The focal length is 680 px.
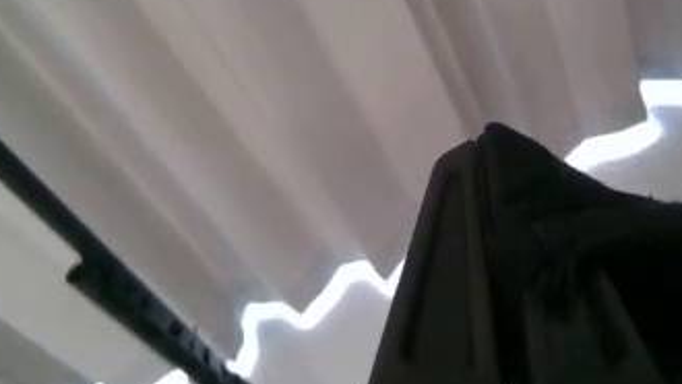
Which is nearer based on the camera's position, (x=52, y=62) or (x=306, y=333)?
(x=52, y=62)

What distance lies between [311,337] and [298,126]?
0.46m

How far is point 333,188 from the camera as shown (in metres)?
1.16

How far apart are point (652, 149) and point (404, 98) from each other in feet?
1.85

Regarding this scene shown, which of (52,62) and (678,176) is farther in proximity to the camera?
(678,176)

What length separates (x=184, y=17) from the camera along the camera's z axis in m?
0.94

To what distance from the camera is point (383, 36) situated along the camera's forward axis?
1017mm

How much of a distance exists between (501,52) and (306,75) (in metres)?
0.33

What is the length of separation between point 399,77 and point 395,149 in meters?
0.14

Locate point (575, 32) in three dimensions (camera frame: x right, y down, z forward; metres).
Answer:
(0.393, -0.269, 1.088)

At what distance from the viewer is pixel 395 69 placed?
1.06 metres

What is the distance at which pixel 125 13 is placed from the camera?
92.4 cm

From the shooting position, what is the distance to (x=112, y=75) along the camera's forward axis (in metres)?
0.97

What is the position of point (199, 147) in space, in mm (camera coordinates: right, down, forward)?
(-214, -70, 1076)

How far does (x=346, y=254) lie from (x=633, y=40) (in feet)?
2.12

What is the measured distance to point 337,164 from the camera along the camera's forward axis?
1.13 meters

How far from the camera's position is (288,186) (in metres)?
1.15

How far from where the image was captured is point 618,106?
47.86 inches

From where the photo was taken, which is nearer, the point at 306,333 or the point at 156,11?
the point at 156,11

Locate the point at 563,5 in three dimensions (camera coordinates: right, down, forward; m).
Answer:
(0.359, -0.304, 1.054)

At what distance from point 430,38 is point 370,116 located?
0.525ft
